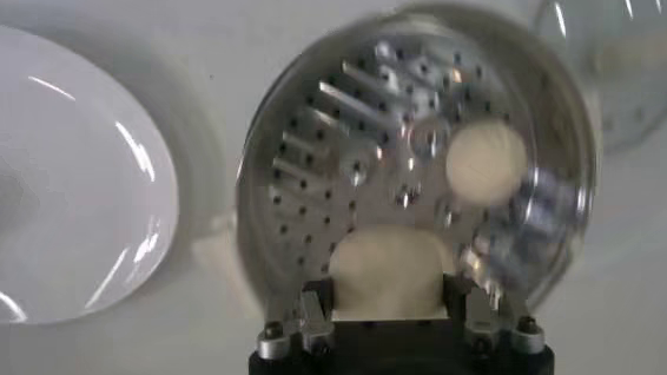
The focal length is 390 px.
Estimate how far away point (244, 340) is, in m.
0.52
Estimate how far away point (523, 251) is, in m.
0.40
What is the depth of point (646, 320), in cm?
60.5
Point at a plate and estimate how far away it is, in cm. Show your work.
Location: (71, 179)
Edge pixels: (89, 61), (89, 313)
Size in pixels = 313 - 61 = 252 px
Physical size: about 27.3 cm
Distance = focal length * physical size / size in pixels = 390 * 27.3 / 252 = 42.2 cm
